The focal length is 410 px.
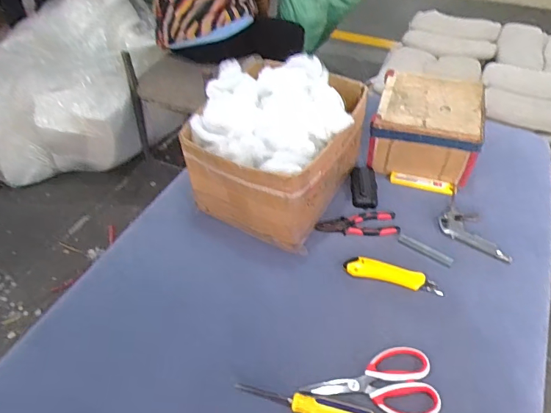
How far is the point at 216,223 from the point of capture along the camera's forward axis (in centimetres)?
82.0

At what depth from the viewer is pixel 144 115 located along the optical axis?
1816 millimetres

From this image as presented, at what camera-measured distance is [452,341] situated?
25.46 inches

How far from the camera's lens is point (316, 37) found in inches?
83.07

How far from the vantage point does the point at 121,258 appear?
731 millimetres

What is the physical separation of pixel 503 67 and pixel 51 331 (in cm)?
210.5

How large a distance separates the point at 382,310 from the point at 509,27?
6.909 ft

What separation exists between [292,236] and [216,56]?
1.385m

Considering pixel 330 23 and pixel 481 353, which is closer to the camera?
pixel 481 353

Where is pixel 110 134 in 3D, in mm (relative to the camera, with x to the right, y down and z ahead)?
(-670, -291, 1671)

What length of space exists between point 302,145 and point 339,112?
0.290 ft

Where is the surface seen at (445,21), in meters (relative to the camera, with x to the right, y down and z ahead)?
(0.890, -0.966, 2.150)

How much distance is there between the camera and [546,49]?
2.026 metres

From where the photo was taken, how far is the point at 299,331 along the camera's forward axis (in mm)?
681

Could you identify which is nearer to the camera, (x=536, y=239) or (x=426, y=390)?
(x=426, y=390)

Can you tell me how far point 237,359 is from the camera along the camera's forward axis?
630 mm

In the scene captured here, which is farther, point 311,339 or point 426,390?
point 311,339

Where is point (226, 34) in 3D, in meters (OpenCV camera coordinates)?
(-0.207, -0.730, 1.743)

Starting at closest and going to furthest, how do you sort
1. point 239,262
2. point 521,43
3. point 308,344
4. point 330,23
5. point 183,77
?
point 308,344
point 239,262
point 183,77
point 521,43
point 330,23

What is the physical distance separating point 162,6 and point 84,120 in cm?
56.7

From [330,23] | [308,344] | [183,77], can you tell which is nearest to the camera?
[308,344]

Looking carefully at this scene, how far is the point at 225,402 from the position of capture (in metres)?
0.594

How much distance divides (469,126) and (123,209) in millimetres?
1510
